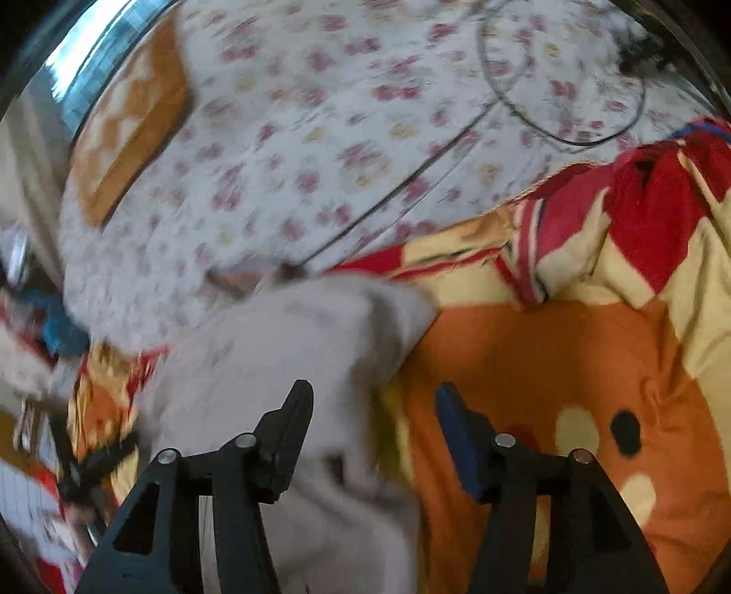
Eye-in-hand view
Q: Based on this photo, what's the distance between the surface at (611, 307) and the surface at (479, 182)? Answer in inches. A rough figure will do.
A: 7 in.
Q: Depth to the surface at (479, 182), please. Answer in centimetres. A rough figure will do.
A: 26 cm.
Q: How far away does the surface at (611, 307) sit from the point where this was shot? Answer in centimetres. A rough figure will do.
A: 16 cm.
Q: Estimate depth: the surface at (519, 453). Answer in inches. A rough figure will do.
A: 3 in.
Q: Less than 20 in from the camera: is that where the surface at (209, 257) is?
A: Yes.
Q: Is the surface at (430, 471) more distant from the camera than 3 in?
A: Yes.
